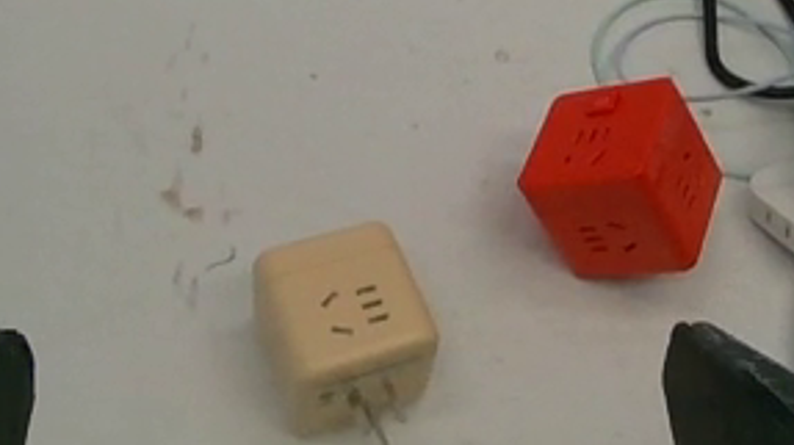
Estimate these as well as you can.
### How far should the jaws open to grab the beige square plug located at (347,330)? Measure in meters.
Probably around 0.059 m.

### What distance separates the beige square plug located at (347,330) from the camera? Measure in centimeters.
It's about 38.5 cm away.

